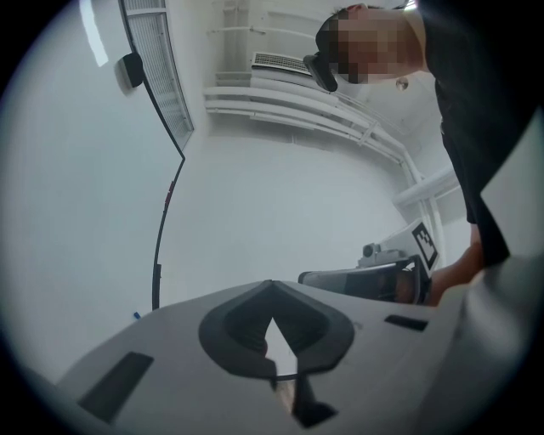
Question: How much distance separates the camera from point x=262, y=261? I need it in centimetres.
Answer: 106.4 centimetres

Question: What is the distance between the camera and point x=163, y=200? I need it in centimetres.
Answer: 50.4 centimetres

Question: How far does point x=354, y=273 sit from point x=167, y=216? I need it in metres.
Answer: 1.233 metres

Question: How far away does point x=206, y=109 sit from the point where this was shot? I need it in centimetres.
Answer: 116.8 centimetres

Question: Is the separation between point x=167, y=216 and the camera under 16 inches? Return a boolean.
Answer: false

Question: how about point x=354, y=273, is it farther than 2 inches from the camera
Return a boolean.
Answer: true

